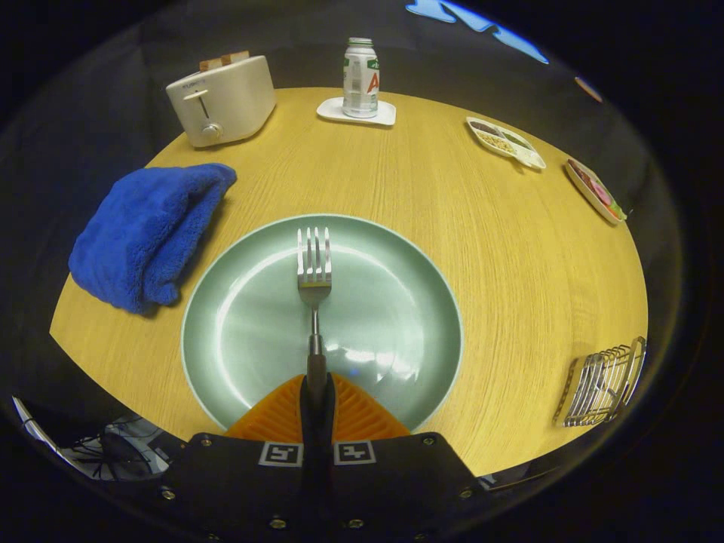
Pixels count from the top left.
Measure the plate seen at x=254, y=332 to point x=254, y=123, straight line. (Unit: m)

0.323

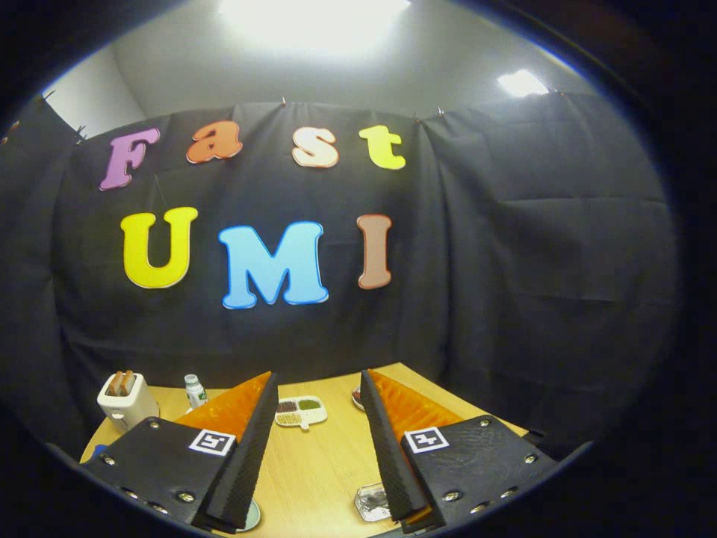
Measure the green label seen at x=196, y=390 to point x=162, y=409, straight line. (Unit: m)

0.206

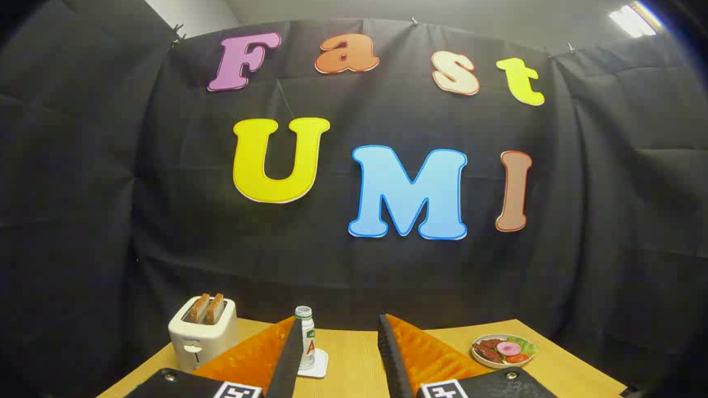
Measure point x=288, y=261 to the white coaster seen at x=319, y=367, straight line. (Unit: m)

0.334

